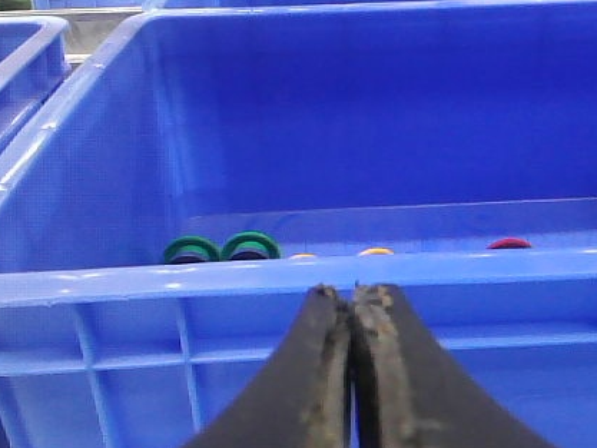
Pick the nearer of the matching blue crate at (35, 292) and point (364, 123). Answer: the matching blue crate at (35, 292)
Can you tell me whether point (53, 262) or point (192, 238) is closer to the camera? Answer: point (53, 262)
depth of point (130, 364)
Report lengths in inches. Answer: around 8.7 inches
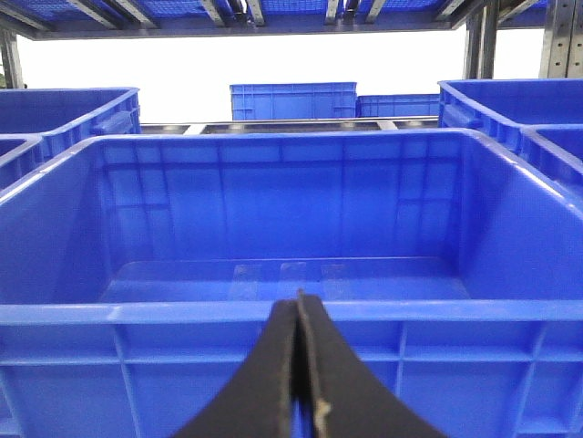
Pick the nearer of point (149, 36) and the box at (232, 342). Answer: the box at (232, 342)
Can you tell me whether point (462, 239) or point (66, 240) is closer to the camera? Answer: point (66, 240)
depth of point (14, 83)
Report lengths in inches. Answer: around 72.8 inches
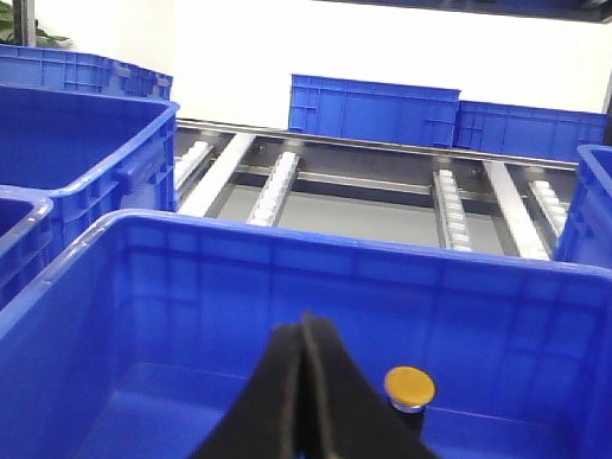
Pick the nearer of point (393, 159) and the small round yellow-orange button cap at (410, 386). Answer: the small round yellow-orange button cap at (410, 386)
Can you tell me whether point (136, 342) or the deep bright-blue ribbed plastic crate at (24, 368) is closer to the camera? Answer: the deep bright-blue ribbed plastic crate at (24, 368)
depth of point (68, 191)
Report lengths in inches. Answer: around 20.2 inches
